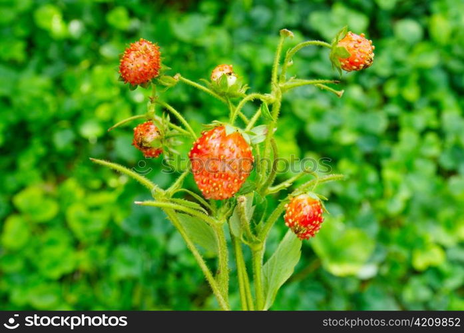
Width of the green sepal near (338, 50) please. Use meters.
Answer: 0.005 meters.
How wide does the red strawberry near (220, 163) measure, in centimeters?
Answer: 1.8 centimeters.
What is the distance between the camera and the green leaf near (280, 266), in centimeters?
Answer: 22.2 centimeters.
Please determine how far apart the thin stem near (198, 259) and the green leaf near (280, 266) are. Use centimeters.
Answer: 2.8 centimeters.
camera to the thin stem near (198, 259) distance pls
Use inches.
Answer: 8.2 inches.
